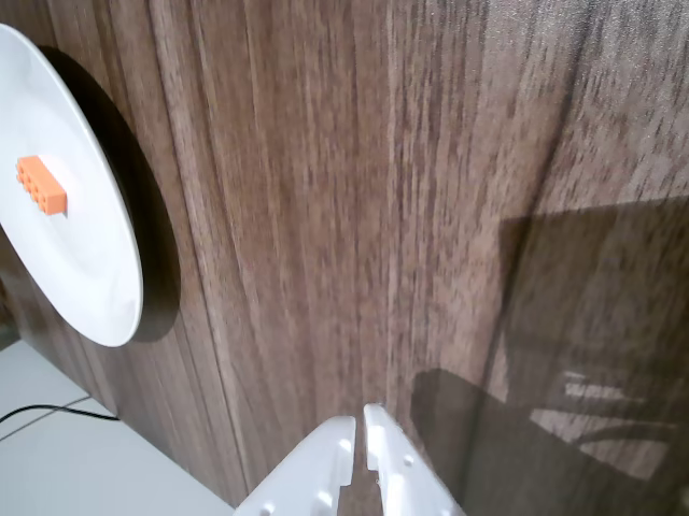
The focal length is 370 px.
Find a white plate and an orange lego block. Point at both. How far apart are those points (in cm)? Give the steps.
White plate: at (92, 280), depth ~ 23.7 cm
Orange lego block: at (42, 186), depth ~ 21.3 cm
Offset in the image plane ~ 5.5 cm
Depth offset = 23.7 - 21.3 = 2.4 cm
Distance = sqrt(offset in the image plane**2 + depth offset**2) = sqrt(5.5**2 + 2.4**2) = 6.0 cm
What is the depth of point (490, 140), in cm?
9.2
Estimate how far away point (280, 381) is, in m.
0.183
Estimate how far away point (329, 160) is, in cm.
12.0
